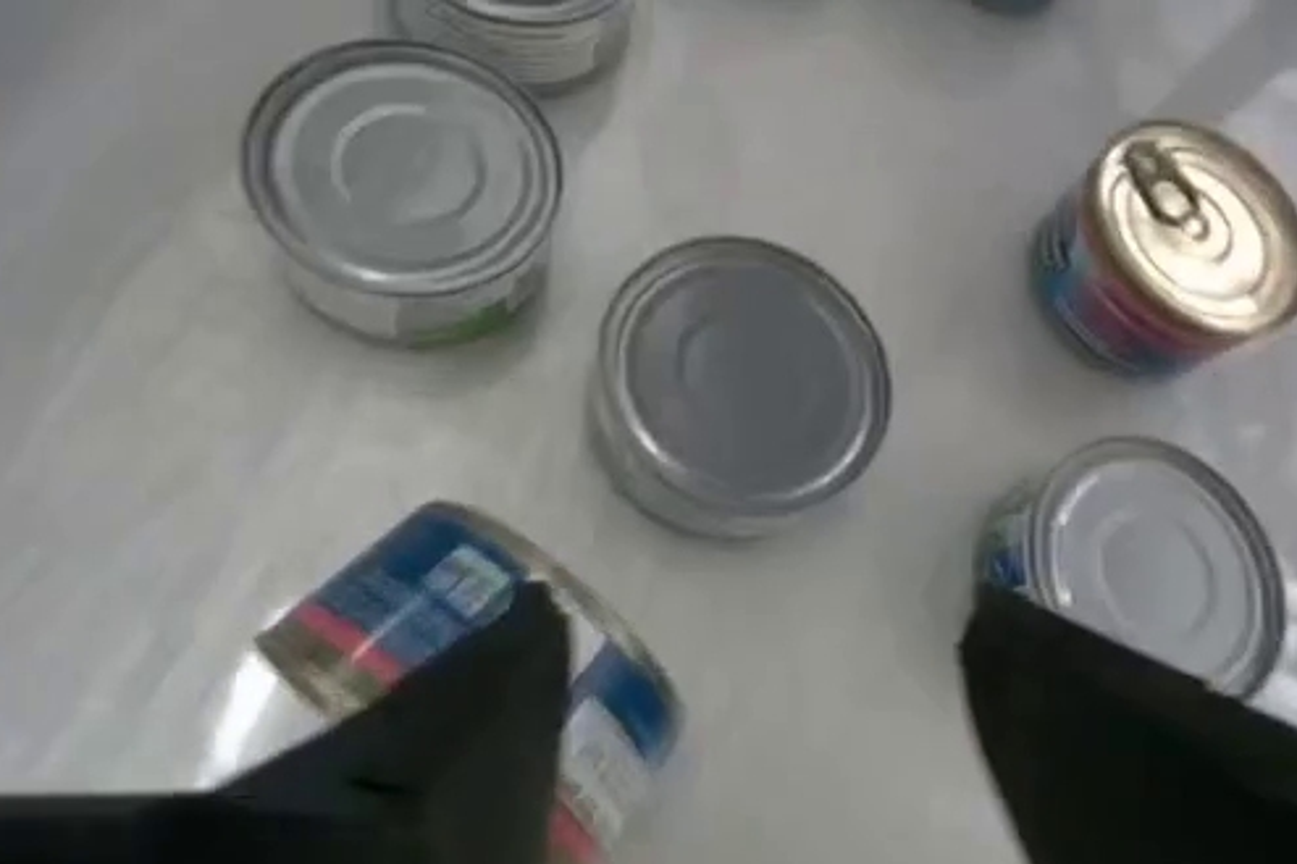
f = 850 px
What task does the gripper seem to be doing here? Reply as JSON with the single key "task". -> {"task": "picking up a can"}
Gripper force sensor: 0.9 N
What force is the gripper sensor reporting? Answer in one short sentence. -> The gripper force sensor reads 0.9 N.
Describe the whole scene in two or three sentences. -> Several short metal cans are spread out on a pale surface, most of them standing upright with silver lids and one with a gold pull-tab lid. A can with a blue and red label lies on its side near the front. Two dark gripper fingers reach in from the bottom of the view.
Checking: how far is the gold-topped can at column 1172, row 237 from my camera right now? Measure in cm. Roughly is fine. -> Estimated at 28 centimeters.
How wide is the gold-topped can at column 1172, row 237, so I know how far to open the claw? Measure in cm. Roughly is fine. -> Approximately 8 centimeters.
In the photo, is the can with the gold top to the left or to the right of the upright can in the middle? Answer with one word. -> Right
